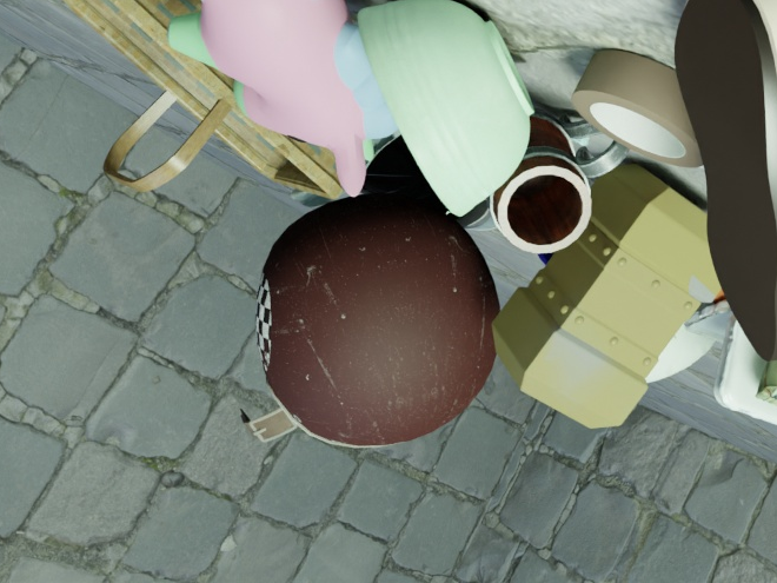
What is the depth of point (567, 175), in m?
0.750
